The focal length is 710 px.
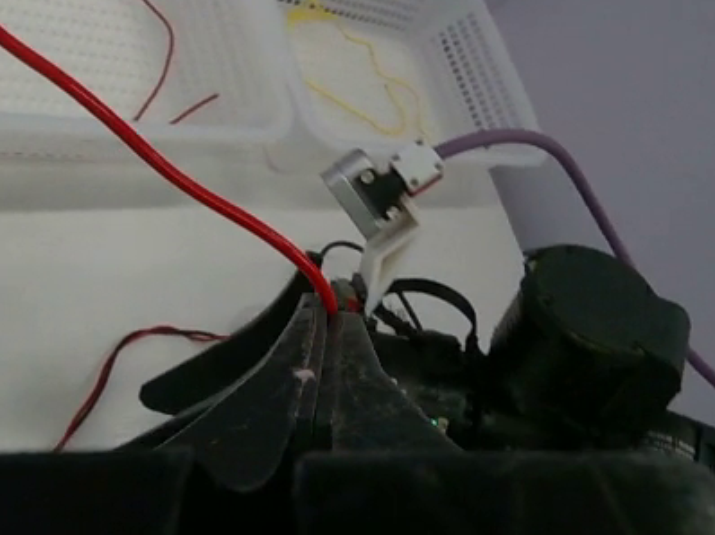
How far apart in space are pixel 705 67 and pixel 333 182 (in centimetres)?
60.0

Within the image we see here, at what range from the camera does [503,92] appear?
2.600ft

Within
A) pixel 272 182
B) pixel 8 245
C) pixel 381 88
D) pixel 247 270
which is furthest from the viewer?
pixel 381 88

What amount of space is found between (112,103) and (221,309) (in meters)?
0.186

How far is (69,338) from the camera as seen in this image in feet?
1.521

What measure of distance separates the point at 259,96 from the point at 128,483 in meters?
0.529

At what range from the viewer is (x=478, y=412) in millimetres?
315

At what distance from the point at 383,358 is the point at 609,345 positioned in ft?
0.317

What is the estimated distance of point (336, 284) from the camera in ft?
1.029

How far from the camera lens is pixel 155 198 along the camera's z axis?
54.9 cm

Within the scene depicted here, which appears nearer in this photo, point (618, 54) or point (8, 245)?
point (8, 245)

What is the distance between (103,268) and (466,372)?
0.295 meters

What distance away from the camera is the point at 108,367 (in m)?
0.470

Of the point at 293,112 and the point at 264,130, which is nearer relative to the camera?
the point at 264,130

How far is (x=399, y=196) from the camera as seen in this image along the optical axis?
1.024ft

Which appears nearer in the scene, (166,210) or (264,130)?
(264,130)

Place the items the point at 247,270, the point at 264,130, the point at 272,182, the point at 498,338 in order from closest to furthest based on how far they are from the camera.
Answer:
the point at 498,338
the point at 264,130
the point at 247,270
the point at 272,182

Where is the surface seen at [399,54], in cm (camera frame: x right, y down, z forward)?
(5.1, -25.8, 84.3)

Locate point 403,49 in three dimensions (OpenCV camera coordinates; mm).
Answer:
(56, -266, 849)

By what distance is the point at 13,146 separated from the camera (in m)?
0.447

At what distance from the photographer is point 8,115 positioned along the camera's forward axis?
1.251ft

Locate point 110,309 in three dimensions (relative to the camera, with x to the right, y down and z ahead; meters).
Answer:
(-0.172, 0.029, 0.490)

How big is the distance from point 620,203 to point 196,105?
1.650ft
